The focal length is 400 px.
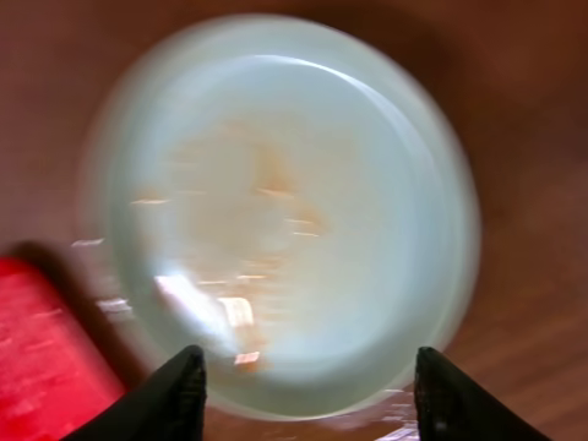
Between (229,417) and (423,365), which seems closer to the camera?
(423,365)

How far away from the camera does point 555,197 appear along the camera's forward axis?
16.8 cm

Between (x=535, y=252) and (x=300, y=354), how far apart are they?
4.99 inches

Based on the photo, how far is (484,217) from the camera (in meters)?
0.177

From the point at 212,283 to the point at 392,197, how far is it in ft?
0.360

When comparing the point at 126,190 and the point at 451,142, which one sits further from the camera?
the point at 126,190

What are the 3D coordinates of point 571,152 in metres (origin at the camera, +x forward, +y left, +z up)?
(0.163, -0.118, 0.029)

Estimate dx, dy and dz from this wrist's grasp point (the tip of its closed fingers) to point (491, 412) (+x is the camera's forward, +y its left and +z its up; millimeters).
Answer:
(-33, -28, 4)

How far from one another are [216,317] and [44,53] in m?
0.190

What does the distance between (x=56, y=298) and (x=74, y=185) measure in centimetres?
7.9

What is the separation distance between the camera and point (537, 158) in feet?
0.550

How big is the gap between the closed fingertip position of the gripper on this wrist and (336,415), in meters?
0.146

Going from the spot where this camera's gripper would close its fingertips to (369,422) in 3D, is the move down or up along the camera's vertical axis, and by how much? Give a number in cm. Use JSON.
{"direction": "down", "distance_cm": 7.4}

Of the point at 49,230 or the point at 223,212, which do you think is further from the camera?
the point at 49,230

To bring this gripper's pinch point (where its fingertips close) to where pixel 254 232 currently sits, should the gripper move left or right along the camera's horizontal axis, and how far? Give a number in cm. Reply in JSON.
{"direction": "left", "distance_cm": 2.5}

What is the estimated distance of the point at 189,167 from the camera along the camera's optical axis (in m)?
0.214

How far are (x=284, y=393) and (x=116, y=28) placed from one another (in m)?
0.227

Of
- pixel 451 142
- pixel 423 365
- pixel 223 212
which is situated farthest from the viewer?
pixel 223 212

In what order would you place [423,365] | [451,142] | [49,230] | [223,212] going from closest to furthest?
[423,365] < [451,142] < [223,212] < [49,230]

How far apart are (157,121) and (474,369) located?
0.204m

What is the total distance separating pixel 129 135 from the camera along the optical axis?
0.232 m

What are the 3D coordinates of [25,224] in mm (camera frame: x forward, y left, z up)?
(272, 180, -3)

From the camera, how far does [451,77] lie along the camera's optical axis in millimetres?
173

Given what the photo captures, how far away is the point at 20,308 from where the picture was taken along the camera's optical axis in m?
0.282

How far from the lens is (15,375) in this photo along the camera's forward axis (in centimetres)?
29.6

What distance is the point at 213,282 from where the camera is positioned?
0.224 metres

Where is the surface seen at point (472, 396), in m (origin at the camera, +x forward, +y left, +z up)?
(0.067, -0.031, -0.030)
